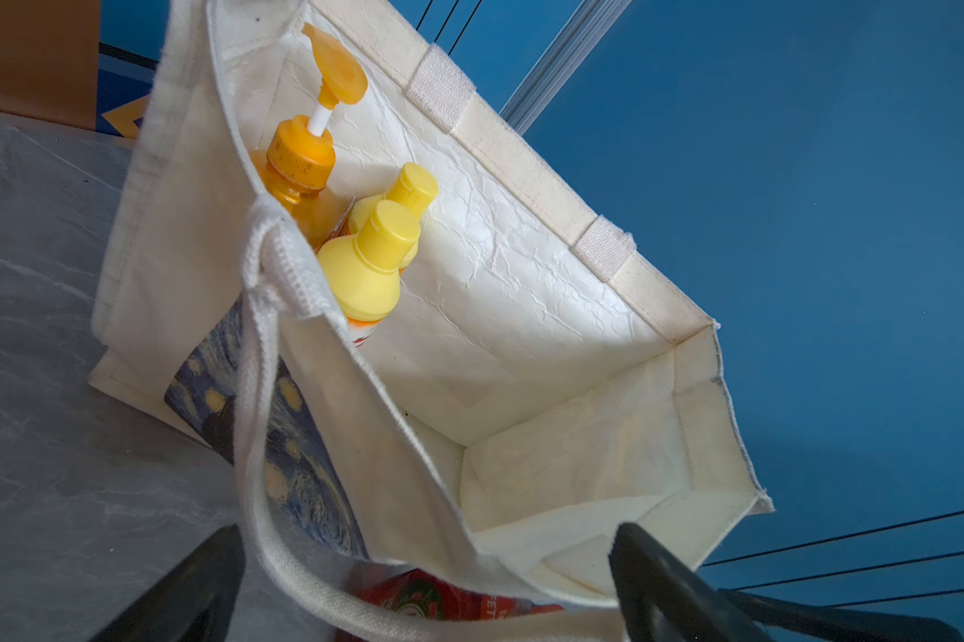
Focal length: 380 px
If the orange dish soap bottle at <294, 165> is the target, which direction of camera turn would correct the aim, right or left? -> left
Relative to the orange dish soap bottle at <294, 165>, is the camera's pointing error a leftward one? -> no
